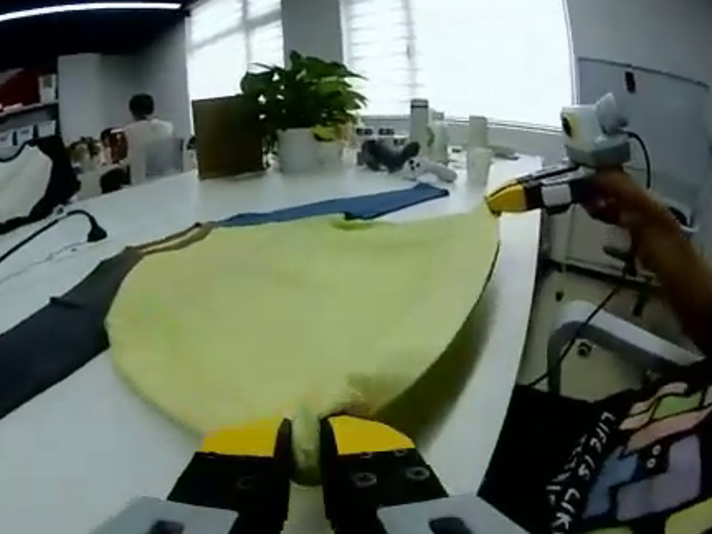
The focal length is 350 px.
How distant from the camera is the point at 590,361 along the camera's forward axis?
4.099 feet

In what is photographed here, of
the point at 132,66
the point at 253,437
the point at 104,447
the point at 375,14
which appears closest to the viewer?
the point at 253,437

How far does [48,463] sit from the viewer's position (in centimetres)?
10.8

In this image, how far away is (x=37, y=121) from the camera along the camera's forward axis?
2.797 meters

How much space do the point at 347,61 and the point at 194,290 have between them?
2713 millimetres

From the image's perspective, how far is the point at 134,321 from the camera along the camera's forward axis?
0.774ft

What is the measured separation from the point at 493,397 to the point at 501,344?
5.5 centimetres

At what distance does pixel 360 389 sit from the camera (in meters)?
0.151

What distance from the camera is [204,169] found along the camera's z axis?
37.76 inches

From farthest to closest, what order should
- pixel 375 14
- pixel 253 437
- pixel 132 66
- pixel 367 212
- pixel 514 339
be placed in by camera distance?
pixel 132 66 > pixel 375 14 > pixel 367 212 > pixel 514 339 > pixel 253 437

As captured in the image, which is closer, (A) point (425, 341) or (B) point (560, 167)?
(A) point (425, 341)

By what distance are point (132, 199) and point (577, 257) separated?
232.6 cm

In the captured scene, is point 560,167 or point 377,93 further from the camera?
point 377,93

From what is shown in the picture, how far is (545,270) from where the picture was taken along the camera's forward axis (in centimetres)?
204.9

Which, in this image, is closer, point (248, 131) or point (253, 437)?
point (253, 437)

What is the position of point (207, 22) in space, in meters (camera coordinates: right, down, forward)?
(-1.654, -2.917, 3.084)

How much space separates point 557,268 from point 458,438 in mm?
2272

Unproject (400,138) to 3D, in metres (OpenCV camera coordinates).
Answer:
(0.149, -0.406, 1.047)

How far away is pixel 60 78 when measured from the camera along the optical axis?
2919 mm

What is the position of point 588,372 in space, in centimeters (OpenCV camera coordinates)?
(100.4, 44.1, 118.3)

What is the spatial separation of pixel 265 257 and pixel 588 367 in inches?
58.07

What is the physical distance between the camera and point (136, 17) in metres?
3.110

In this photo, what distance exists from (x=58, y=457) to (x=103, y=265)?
29.5 cm
